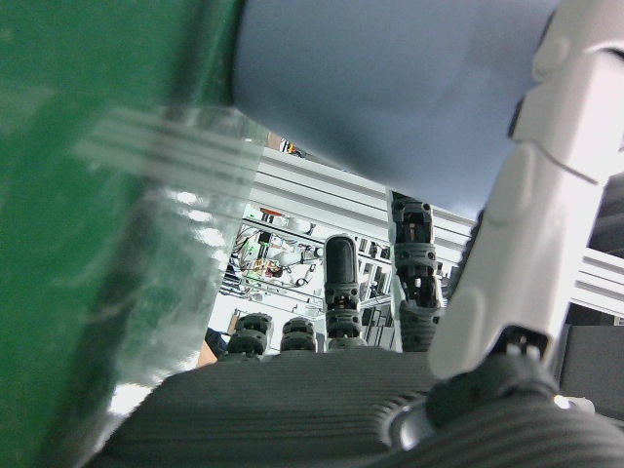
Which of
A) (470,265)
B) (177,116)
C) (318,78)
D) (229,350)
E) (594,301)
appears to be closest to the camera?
(470,265)

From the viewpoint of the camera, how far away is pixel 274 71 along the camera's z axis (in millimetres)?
137

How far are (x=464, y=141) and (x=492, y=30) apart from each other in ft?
0.093

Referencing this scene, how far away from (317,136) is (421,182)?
3.6cm

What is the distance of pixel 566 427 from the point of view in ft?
0.215

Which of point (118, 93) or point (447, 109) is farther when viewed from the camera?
point (447, 109)

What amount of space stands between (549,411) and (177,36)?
0.093 m

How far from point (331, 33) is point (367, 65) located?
0.044 ft

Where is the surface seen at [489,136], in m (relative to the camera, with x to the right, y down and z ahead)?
(0.048, -0.027, 0.122)

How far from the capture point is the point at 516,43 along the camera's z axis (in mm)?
111

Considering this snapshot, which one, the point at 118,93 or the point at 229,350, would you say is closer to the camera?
the point at 118,93

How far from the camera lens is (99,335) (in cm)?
9.7

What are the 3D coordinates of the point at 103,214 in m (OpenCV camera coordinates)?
(-0.038, -0.004, 0.082)

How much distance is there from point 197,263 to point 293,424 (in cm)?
11.1

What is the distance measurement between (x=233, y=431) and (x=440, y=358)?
40 millimetres

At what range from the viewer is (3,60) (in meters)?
0.050

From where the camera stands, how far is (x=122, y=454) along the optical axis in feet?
0.272

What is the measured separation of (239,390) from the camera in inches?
3.75

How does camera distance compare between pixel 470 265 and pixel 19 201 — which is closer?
pixel 19 201

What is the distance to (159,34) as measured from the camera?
0.266ft

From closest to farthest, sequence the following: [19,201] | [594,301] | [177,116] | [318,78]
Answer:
[19,201] < [177,116] < [318,78] < [594,301]

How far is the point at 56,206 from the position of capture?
6.5 cm

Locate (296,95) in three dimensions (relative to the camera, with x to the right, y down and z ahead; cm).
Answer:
(-0.5, -4.3, 13.8)
